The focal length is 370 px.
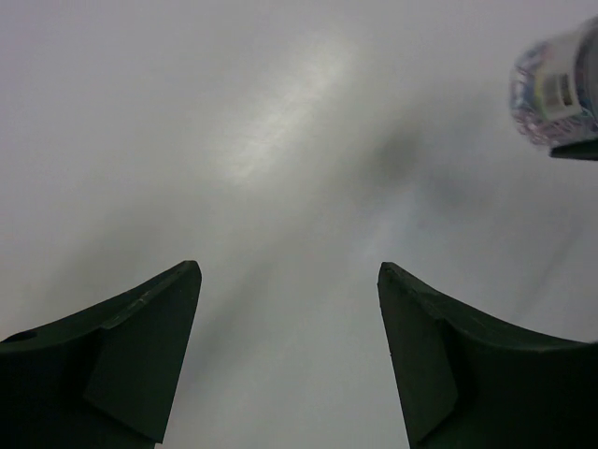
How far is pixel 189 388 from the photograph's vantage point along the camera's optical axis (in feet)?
0.952

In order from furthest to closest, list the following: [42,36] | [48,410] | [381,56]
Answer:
[381,56]
[42,36]
[48,410]

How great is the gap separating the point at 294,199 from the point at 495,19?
251mm

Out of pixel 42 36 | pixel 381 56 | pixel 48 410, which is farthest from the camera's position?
pixel 381 56

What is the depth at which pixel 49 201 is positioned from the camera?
255mm

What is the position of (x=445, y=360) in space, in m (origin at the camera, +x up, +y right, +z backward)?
(-0.030, 0.032, -0.081)

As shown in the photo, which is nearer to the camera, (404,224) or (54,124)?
(54,124)

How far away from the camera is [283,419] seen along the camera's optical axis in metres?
0.312

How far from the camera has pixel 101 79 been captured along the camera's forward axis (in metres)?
0.257

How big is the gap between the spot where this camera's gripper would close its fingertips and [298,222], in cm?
15.4

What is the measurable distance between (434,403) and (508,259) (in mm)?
321

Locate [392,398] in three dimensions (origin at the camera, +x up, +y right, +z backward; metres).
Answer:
(-0.160, 0.086, -0.337)

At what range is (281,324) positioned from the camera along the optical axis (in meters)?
0.305

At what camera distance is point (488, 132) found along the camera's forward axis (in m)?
0.340

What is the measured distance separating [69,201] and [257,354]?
18.3 cm

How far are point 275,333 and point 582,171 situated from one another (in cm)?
34.8

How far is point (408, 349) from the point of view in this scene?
0.108 m

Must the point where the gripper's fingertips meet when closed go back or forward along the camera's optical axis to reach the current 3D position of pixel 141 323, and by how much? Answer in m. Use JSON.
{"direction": "back", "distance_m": 0.052}

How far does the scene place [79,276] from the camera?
264mm

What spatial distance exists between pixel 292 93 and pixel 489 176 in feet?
0.656

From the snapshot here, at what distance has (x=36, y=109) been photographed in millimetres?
249

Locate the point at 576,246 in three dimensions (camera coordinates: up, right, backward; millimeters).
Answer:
(-21, 289, -378)

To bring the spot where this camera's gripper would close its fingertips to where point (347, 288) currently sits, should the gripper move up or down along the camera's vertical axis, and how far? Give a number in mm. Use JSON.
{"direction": "down", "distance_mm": 37}

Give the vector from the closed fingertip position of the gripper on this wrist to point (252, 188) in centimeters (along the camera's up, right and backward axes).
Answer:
(4.6, -3.2, -14.1)

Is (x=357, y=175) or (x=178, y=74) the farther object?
(x=357, y=175)

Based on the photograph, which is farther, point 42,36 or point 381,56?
point 381,56

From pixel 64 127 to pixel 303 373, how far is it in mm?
264
